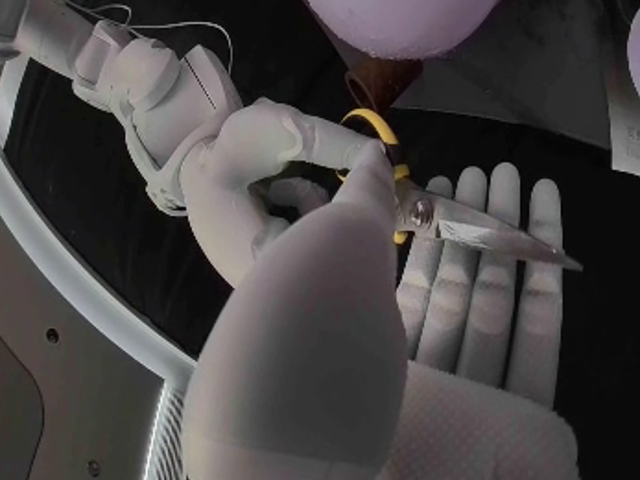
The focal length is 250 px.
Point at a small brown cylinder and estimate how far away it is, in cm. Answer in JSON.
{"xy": [373, 82], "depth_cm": 33.8}
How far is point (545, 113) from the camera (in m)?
0.178
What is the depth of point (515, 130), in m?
0.229
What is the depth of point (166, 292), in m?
1.184
